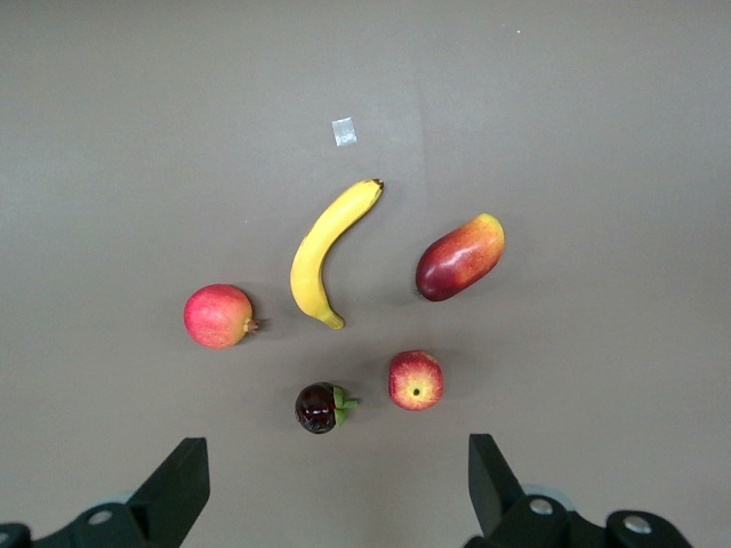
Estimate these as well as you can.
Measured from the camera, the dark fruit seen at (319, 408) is 54.1 centimeters away.
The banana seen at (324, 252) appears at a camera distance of 52.3 centimeters.
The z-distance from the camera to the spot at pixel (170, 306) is 57.5 centimeters.
